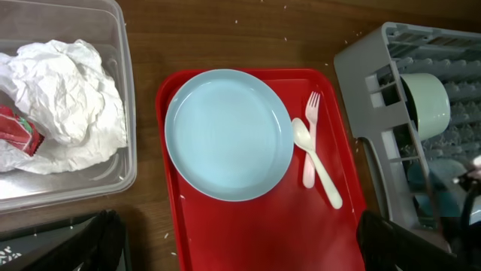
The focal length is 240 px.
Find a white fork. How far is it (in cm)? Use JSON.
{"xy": [313, 105], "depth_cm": 41.1}
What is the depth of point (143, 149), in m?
0.309
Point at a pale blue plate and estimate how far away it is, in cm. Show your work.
Position in the image: (228, 135)
Edges: (229, 69), (229, 201)
Apparent size = 201 - 69 = 132 px
Real size ≈ 18.6 cm
Depth = focal length * real size / apparent size = 240 * 18.6 / 132 = 33.8 cm
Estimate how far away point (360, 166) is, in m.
0.428
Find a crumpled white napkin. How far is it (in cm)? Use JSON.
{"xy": [68, 89], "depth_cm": 26.8}
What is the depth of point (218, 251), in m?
0.311
